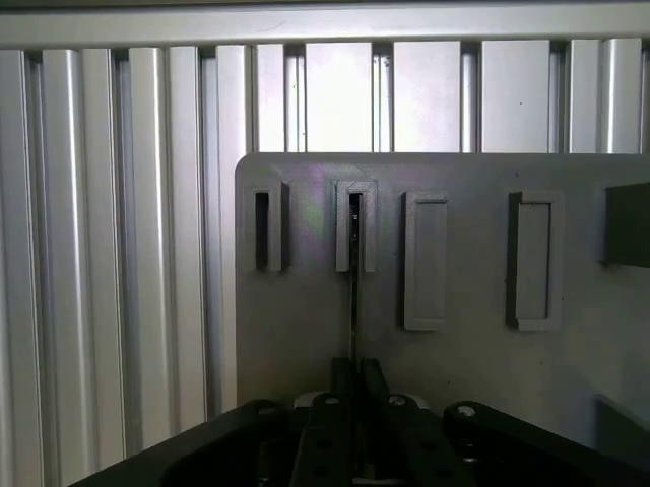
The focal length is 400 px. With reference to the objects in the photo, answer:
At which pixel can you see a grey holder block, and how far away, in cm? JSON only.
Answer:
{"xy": [353, 228], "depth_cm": 15.9}

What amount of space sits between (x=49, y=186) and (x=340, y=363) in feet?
0.516

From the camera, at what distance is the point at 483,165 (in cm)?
17.3

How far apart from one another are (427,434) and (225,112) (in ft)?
0.509

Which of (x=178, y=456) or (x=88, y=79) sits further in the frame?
(x=88, y=79)

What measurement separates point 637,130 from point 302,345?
0.179 metres

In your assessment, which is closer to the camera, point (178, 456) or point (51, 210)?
point (178, 456)

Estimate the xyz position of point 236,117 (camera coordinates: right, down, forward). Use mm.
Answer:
(-40, -60, 182)

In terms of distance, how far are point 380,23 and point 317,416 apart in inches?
6.53

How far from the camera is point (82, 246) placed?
0.185 m

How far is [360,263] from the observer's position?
0.157m

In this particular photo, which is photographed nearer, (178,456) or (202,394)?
(178,456)

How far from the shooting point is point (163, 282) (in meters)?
0.185

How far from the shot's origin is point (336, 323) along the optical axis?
0.582 ft

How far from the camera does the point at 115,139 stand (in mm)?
184

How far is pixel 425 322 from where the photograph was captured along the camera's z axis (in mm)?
167

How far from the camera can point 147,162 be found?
0.183 metres

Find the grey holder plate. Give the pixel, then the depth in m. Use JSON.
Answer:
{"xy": [458, 355], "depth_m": 0.177}

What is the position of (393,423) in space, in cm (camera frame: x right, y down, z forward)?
(1.6, 4.2, 9.4)
